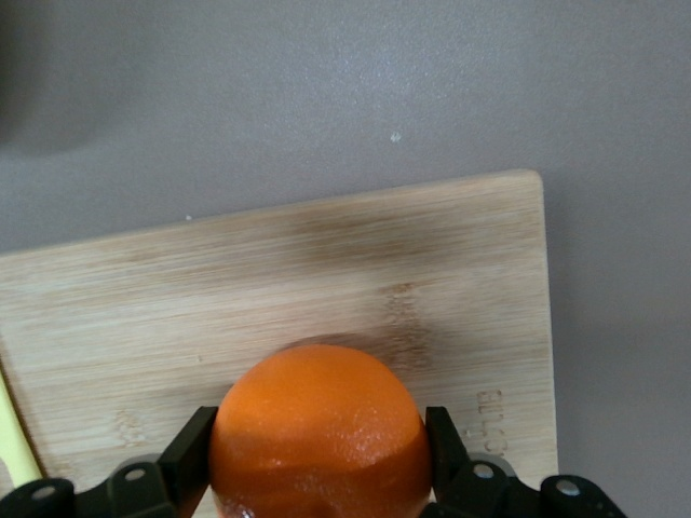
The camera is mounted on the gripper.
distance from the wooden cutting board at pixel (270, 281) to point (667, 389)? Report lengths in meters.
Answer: Around 0.175 meters.
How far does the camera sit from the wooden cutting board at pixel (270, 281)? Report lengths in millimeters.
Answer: 162 millimeters from the camera.
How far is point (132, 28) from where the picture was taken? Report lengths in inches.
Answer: Roughly 6.1 inches.
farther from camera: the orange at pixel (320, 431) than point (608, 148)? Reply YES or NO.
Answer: NO
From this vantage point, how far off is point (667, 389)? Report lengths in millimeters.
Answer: That's 179 millimeters.
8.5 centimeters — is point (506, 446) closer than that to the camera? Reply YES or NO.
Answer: NO
